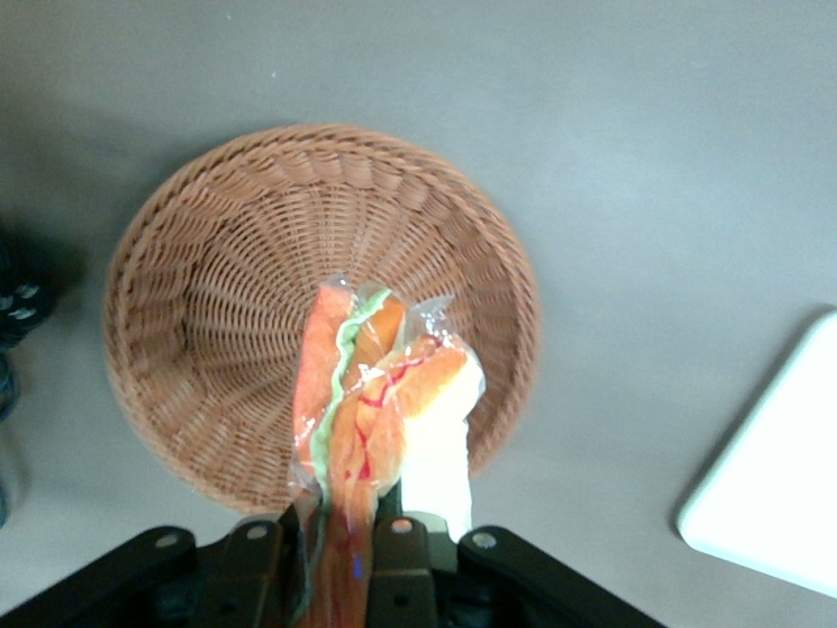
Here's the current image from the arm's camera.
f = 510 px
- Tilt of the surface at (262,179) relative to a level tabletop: 61°
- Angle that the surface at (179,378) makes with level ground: 56°
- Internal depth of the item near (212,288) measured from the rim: 1.7 inches
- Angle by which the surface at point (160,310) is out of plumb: 31°
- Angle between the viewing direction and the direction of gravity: 19°
